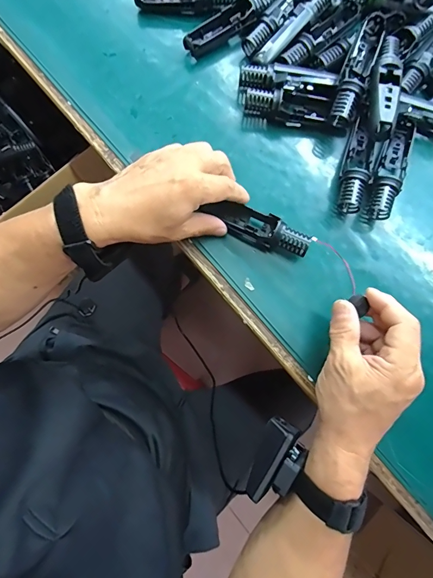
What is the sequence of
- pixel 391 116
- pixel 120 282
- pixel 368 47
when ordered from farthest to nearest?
pixel 120 282, pixel 368 47, pixel 391 116

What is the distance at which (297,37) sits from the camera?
414 mm

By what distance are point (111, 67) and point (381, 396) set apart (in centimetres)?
45.0

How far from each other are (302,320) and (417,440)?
0.523ft

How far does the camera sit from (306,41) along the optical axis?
0.41 metres

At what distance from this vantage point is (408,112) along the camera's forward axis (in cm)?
39.6

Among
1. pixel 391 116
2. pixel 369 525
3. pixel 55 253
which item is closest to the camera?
pixel 55 253

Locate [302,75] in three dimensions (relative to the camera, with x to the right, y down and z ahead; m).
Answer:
(0.094, -0.235, 0.400)

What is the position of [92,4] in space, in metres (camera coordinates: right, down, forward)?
(-0.151, -0.347, 0.441)

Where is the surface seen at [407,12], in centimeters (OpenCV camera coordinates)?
(21.9, -31.7, 41.7)

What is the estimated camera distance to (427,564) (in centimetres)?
77.1

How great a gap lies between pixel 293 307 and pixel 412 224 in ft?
0.53

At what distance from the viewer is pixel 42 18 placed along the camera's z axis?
44.4 cm

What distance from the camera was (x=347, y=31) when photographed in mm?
419

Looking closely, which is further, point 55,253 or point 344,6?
point 344,6

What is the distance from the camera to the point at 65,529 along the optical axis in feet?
0.79

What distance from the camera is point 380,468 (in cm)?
35.9

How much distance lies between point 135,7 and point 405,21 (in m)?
0.32

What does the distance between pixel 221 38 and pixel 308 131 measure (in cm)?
15.0

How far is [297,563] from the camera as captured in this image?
0.30m

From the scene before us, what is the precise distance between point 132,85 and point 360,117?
0.26 m

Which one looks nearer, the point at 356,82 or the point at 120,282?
the point at 356,82

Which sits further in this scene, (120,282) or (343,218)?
(120,282)
